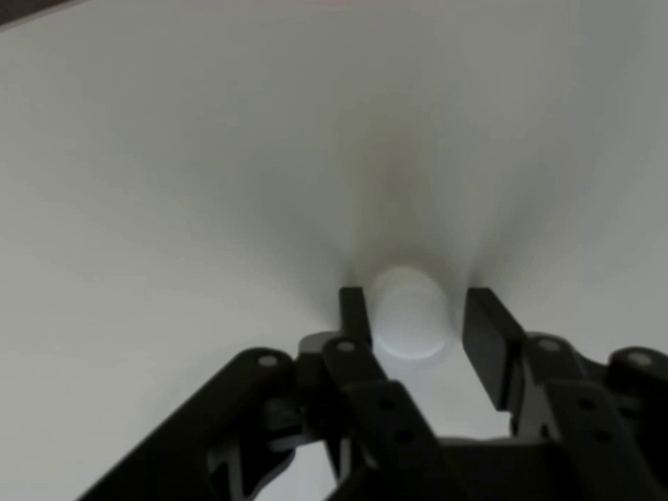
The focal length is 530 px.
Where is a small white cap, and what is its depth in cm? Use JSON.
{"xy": [411, 324], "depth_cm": 16.5}
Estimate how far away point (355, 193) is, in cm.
16.1
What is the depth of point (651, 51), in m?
0.15
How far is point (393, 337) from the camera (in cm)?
16.7
